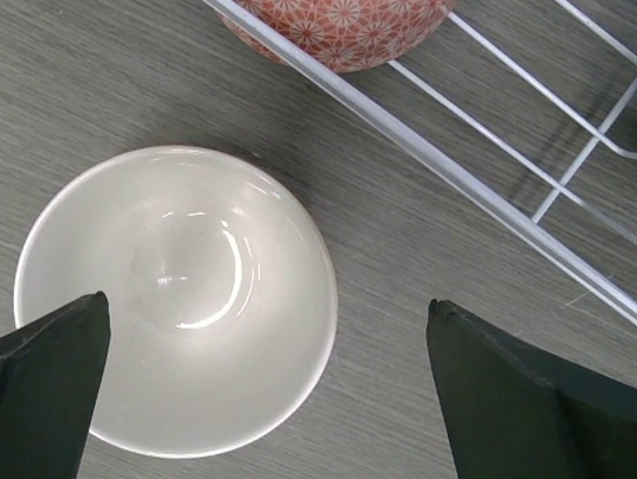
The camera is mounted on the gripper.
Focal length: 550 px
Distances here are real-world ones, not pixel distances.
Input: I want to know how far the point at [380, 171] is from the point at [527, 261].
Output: 86 mm.
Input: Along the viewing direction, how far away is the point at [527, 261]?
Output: 274 mm.
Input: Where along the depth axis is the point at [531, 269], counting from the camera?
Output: 275 mm.
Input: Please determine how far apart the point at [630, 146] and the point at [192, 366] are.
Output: 227 mm.
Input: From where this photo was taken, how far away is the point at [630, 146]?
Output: 266 mm.
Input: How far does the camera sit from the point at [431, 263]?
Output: 268 mm.
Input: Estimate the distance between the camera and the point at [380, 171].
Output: 257 mm.
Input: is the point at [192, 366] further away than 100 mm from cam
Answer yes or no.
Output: Yes.
